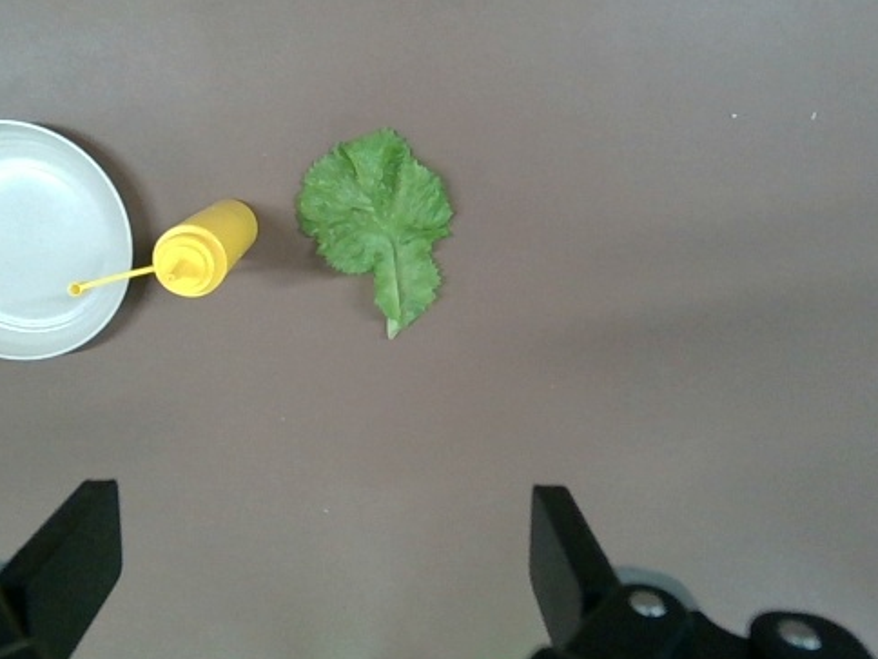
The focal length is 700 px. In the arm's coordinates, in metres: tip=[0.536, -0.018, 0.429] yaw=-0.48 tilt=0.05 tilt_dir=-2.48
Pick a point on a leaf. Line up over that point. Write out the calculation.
Leaf: at (376, 211)
Going straight down, the gripper lands at: (369, 240)
Error right in the picture: about 0.006 m
Error up in the picture: about 0.023 m
Picture right, in the arm's axes = (cos(yaw), sin(yaw)) = (cos(-0.48), sin(-0.48)) = (0.887, -0.462)
Picture up, in the arm's axes = (-sin(yaw), cos(yaw)) = (0.462, 0.887)
Move = error right * picture right + error up * picture up = 0.006 * (0.887, -0.462) + 0.023 * (0.462, 0.887) = (0.016, 0.018) m
Target = tip + move = (0.536, -0.018) + (0.016, 0.018) = (0.552, 0.000) m
Length of the move = sqrt(0.016^2 + 0.018^2) = 0.024 m
Already lined up (within 0.02 m)? 0.024 >= 0.02, so no
